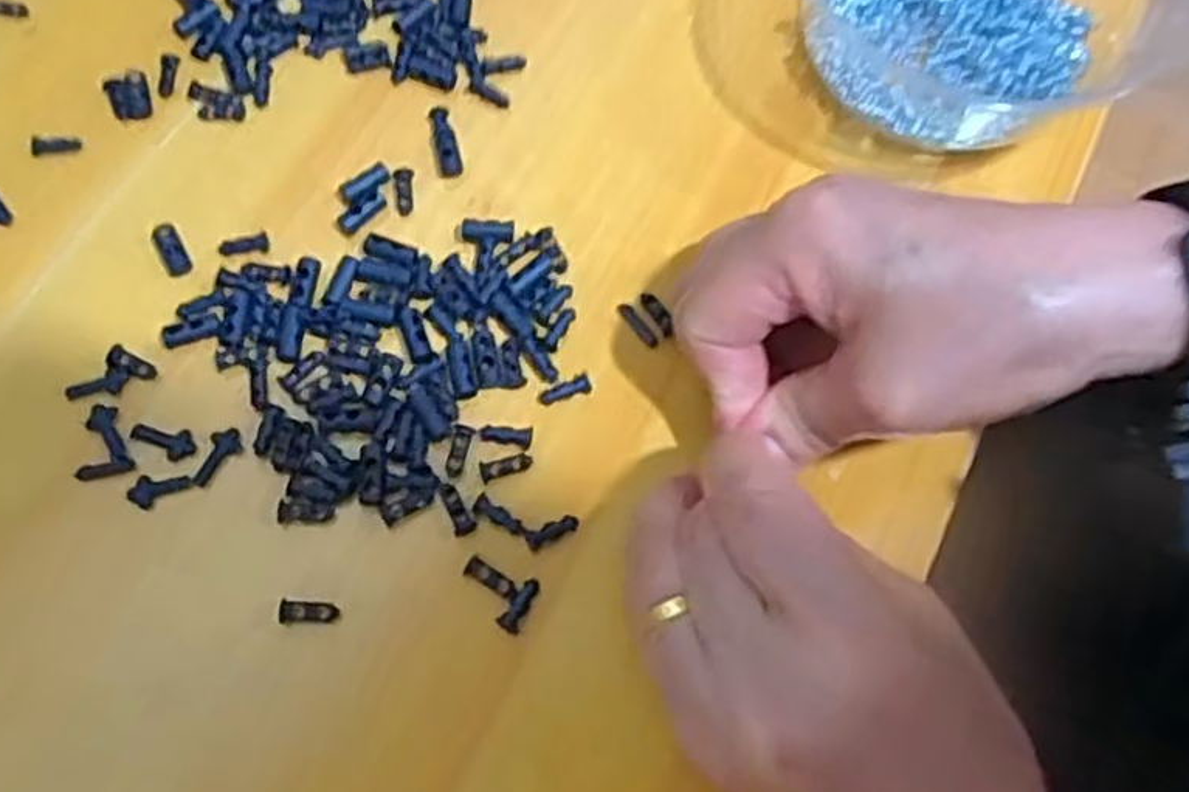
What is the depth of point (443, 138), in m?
0.371
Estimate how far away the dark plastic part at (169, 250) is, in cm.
35.2
